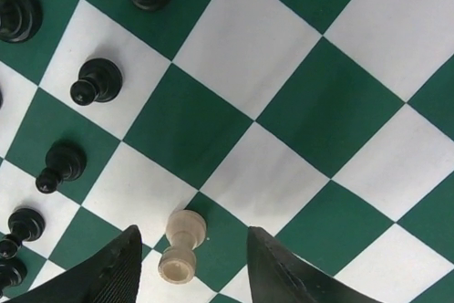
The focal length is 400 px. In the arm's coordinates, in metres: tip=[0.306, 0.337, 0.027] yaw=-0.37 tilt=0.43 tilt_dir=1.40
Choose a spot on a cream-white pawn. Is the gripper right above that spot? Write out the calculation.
Cream-white pawn: at (186, 224)
Where the gripper would land: (198, 211)
Offset right in the picture ≈ -0.004 m
Offset up in the picture ≈ -0.004 m
Picture right, in the arm's axes = (cos(yaw), sin(yaw)) = (cos(-0.37), sin(-0.37)) = (0.932, -0.362)
Picture up, in the arm's axes = (-sin(yaw), cos(yaw)) = (0.362, 0.932)
Move = offset right × picture right + offset up × picture up = -0.004 × (0.932, -0.362) + (-0.004) × (0.362, 0.932) = (-0.005, -0.002) m
New position = tip + move = (0.306, 0.337) + (-0.005, -0.002) = (0.301, 0.335) m
Distance to move = √((-0.005)² + (-0.002)²) = 0.005 m
Lined up (within 0.02 m)? 0.005 < 0.02, so yes
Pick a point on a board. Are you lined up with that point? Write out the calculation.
Board: at (342, 112)
Where the gripper would land: (198, 211)
Offset right in the picture ≈ 0.052 m
Offset up in the picture ≈ 0.042 m
Picture right, in the arm's axes = (cos(yaw), sin(yaw)) = (cos(-0.37), sin(-0.37)) = (0.932, -0.362)
Picture up, in the arm's axes = (-sin(yaw), cos(yaw)) = (0.362, 0.932)
Move = offset right × picture right + offset up × picture up = 0.052 × (0.932, -0.362) + 0.042 × (0.362, 0.932) = (0.064, 0.020) m
New position = tip + move = (0.306, 0.337) + (0.064, 0.020) = (0.370, 0.357) m
Distance to move = √(0.064² + 0.020²) = 0.067 m
Lined up (within 0.02 m)? 0.067 ≥ 0.02, so no
